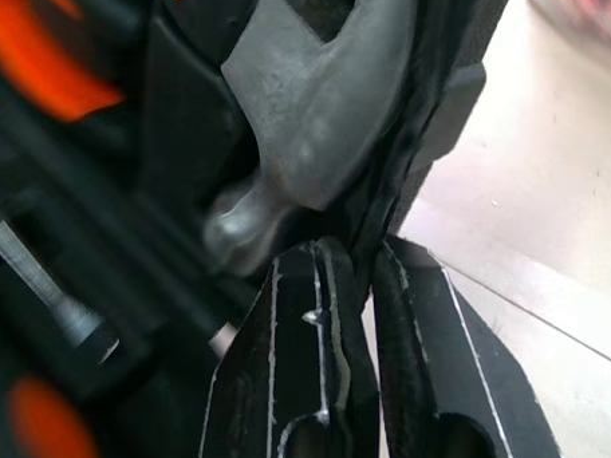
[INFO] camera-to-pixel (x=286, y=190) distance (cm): 9
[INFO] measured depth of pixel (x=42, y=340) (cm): 12
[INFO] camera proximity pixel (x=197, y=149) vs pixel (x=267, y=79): pixel (x=267, y=79)
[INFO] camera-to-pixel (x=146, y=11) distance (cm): 10
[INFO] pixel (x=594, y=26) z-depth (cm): 26
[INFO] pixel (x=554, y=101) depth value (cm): 25
